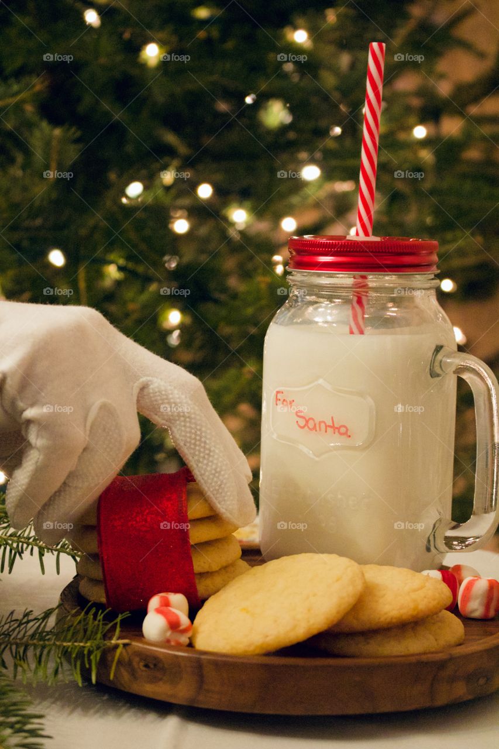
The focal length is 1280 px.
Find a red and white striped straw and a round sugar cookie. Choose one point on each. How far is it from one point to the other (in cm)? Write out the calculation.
Red and white striped straw: at (368, 177), depth ≈ 63.6 cm
Round sugar cookie: at (278, 604), depth ≈ 51.5 cm
Offset in the image plane ≈ 19.6 cm
Depth offset = 63.6 - 51.5 = 12.1 cm
Straight-line distance = sqrt(offset in the image plane^2 + depth offset^2) = sqrt(19.6^2 + 12.1^2) = 23.0 cm
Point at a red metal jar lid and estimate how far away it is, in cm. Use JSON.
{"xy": [362, 254], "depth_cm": 59.8}
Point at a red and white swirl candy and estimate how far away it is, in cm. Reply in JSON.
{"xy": [167, 621], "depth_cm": 52.1}
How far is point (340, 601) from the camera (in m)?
0.503
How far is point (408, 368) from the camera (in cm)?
60.7
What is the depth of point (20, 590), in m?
0.651
